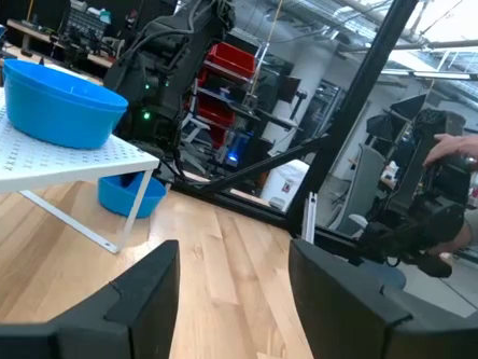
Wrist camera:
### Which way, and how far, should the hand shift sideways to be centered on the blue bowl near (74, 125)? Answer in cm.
13.6cm to the left or so.

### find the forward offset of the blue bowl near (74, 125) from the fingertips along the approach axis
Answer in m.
I'd say 0.239m.

